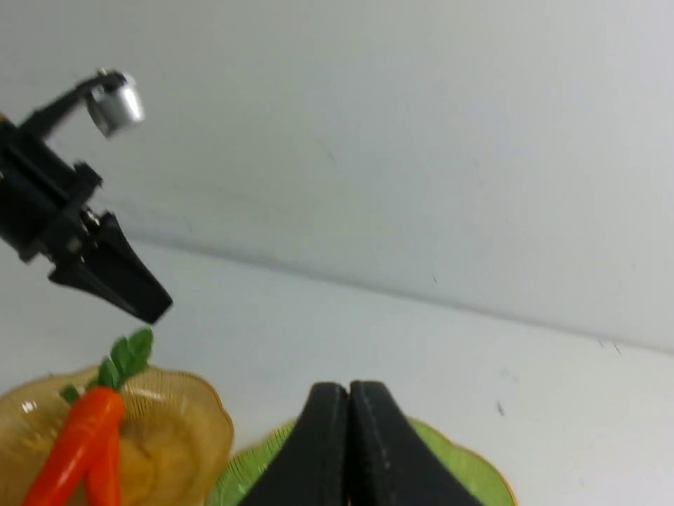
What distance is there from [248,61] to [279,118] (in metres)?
0.065

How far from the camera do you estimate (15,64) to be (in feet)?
2.314

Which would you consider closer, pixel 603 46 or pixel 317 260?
pixel 603 46

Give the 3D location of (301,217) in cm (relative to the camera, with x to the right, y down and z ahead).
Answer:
(-4.0, -4.0, 71.1)

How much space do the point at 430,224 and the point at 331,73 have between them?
7.39 inches

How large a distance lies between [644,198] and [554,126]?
0.383ft

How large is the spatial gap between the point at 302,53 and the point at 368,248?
8.53 inches

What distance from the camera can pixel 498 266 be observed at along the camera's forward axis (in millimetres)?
688

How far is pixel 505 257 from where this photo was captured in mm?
683

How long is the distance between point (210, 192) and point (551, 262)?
1.246ft

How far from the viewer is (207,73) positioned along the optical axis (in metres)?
0.672

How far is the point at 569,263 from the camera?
67.4cm

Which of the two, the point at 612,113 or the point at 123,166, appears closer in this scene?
the point at 612,113

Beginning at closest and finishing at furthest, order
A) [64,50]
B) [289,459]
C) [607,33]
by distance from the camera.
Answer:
[289,459], [607,33], [64,50]

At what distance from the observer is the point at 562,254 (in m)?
0.671

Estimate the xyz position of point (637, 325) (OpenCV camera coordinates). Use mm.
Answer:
(319, 78, 684)

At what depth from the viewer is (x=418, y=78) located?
632 mm

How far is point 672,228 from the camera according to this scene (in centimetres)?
64.3

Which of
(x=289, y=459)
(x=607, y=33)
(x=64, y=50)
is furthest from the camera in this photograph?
(x=64, y=50)

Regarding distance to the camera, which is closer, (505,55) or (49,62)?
(505,55)

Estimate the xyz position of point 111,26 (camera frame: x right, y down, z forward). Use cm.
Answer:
(-23.6, -23.7, 67.2)

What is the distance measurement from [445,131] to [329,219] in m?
0.157

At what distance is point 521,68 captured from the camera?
609mm
